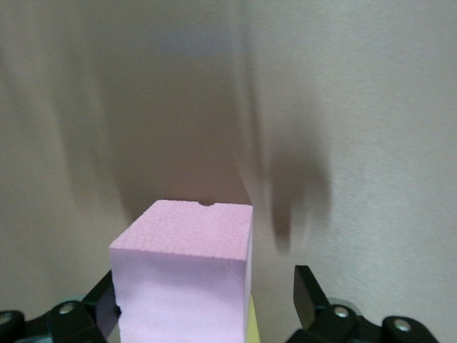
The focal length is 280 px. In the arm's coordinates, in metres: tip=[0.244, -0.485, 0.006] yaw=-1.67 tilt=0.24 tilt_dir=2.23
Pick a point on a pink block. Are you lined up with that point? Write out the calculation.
Pink block: at (181, 259)
Spot straight below the gripper: (213, 279)
Error right in the picture ≈ -0.001 m
Error up in the picture ≈ 0.040 m
Picture right, in the arm's axes = (cos(yaw), sin(yaw)) = (cos(-1.67), sin(-1.67)) = (-0.099, -0.995)
Picture up, in the arm's axes = (-sin(yaw), cos(yaw)) = (0.995, -0.099)
Move = error right · picture right + error up · picture up = -0.001 · (-0.099, -0.995) + 0.040 · (0.995, -0.099) = (0.040, -0.003) m
Target = tip + move = (0.244, -0.485) + (0.040, -0.003) = (0.284, -0.488) m
Distance to move = √(0.040² + (-0.003)²) = 0.040 m
Lined up (within 0.02 m)? 0.040 ≥ 0.02, so no
